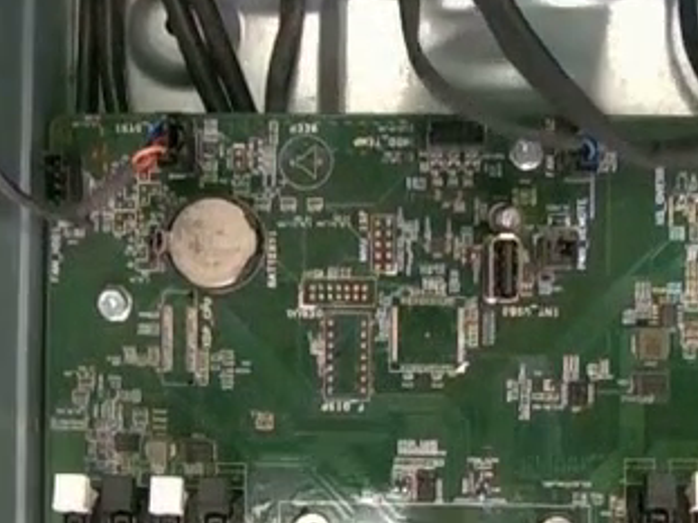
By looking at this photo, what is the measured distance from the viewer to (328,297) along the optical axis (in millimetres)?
205

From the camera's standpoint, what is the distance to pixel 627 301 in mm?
200

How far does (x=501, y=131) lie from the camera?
20.4 centimetres

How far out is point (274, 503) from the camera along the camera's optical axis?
0.205m

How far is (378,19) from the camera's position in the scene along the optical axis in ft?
0.721

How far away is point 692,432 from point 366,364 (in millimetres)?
76

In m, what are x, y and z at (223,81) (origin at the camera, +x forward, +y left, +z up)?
(0.219, 0.030, 0.044)

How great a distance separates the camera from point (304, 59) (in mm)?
222

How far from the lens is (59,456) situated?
0.685 ft

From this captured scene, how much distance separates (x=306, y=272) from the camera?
0.206m

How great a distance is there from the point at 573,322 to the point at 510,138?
0.045 metres

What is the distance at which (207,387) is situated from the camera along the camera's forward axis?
207 mm

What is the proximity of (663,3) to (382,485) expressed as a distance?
0.439 ft

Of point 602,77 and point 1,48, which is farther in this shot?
point 602,77

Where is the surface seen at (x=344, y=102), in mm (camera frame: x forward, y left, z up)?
(220, 1, 39)

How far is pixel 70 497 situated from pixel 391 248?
0.287ft

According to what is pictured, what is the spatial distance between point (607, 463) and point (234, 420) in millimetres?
86

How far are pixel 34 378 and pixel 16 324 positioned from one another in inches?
0.55

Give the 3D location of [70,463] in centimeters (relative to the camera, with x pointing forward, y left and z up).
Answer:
(20.8, 6.4, -4.7)
